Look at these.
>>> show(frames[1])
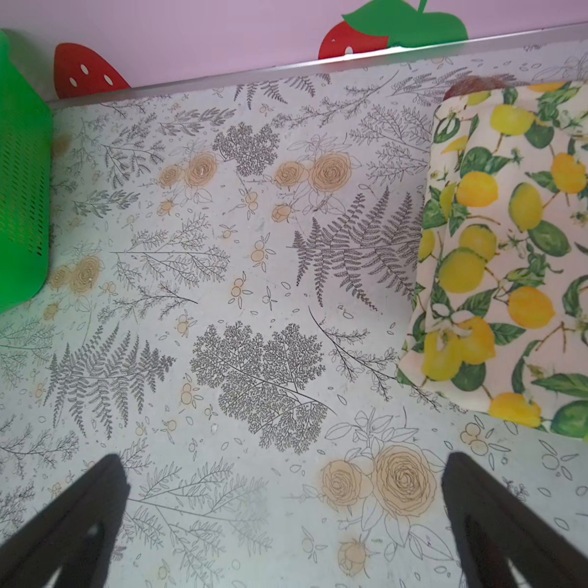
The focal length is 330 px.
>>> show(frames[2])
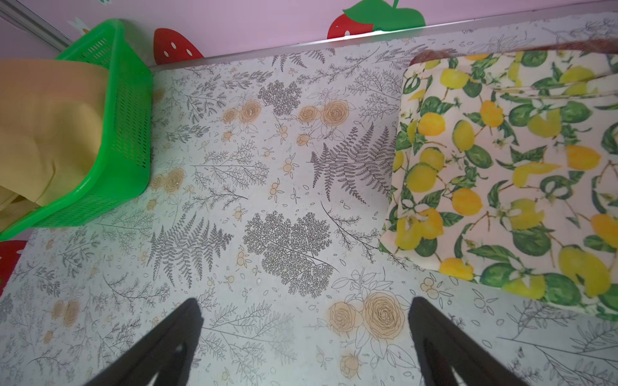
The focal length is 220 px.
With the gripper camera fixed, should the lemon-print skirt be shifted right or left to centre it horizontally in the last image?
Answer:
Left
